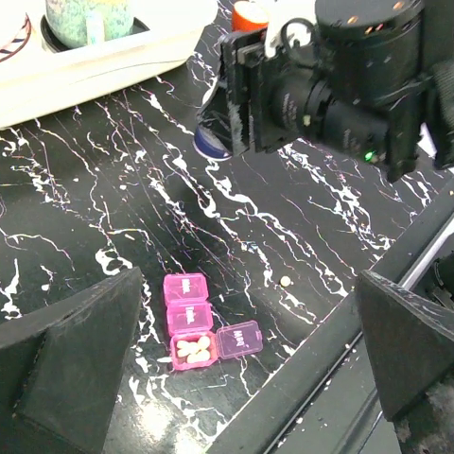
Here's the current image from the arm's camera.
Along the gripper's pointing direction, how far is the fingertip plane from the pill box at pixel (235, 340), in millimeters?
Along the tool axis, the pill box at pixel (235, 340) sits beyond the tool tip by 57 mm.
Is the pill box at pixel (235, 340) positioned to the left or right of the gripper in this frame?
For alignment with the pill box at pixel (235, 340), the direction of travel is left.
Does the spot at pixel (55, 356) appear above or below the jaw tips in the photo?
In the photo, the spot at pixel (55, 356) is below the jaw tips.
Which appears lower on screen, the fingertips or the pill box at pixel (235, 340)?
The pill box at pixel (235, 340) is lower in the photo.
